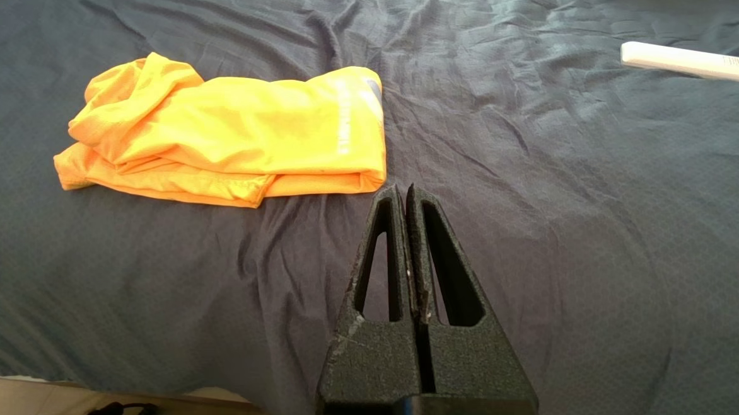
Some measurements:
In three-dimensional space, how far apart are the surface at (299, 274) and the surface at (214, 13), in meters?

Just about 0.545 meters.

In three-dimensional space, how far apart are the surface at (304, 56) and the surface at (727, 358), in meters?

Just about 0.550 meters.

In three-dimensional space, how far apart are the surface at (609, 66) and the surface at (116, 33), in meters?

Just about 0.707 meters.

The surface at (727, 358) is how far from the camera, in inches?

Approximately 11.3 inches.

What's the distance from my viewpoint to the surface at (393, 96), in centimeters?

48.5 centimeters, roughly.

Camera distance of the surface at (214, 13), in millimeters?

I'd say 677 millimeters.

